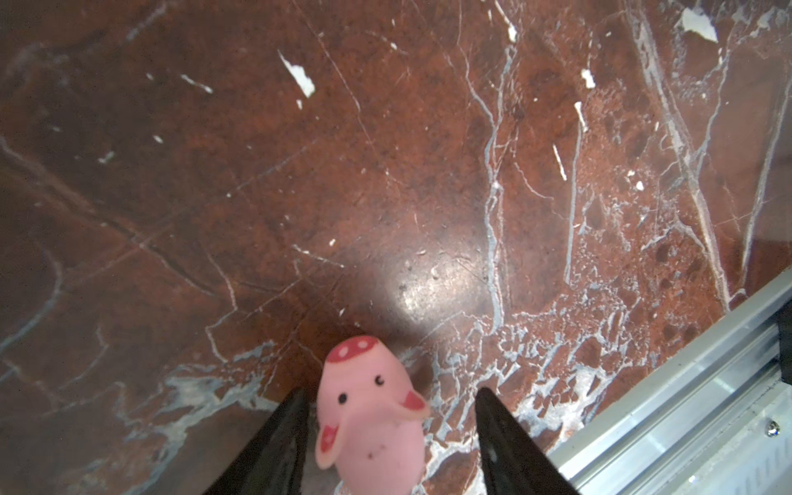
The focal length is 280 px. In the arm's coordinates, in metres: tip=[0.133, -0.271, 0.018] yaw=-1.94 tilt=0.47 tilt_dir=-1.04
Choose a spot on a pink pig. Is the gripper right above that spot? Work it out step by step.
Pink pig: pixel (368, 411)
Where the gripper would land: (392, 407)
Offset right in the image ≈ -0.011 m
Offset up in the image ≈ 0.009 m
Image right, in the arm's axes = (cos(yaw), sin(yaw)) = (cos(-1.94), sin(-1.94)) = (-0.361, -0.933)
Image up, in the arm's axes = (-sin(yaw), cos(yaw)) = (0.933, -0.361)
Move = offset right × image right + offset up × image up = -0.011 × (-0.361, -0.933) + 0.009 × (0.933, -0.361) = (0.012, 0.007) m
Goal = tip + move = (0.133, -0.271) + (0.012, 0.007) = (0.145, -0.264) m
Length of the move = √(0.012² + 0.007²) = 0.014 m
Lined up (within 0.02 m)? 0.014 < 0.02, so yes
